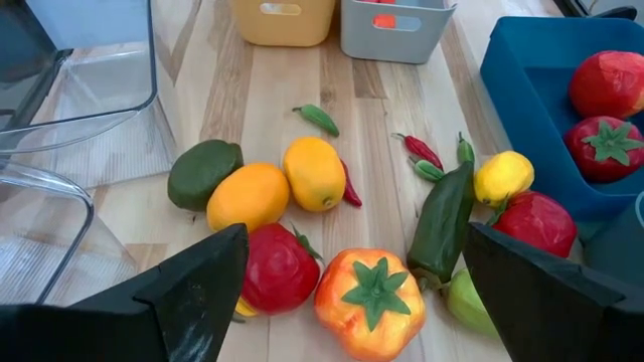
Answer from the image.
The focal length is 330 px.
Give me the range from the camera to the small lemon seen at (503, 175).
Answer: 30.3 cm
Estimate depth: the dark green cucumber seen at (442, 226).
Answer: 28.7 cm
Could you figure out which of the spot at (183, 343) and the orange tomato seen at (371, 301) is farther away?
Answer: the orange tomato seen at (371, 301)
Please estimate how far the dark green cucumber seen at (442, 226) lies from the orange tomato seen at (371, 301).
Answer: 10.6 cm
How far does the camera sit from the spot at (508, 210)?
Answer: 27.7 cm
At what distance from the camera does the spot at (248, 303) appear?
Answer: 23.4 cm
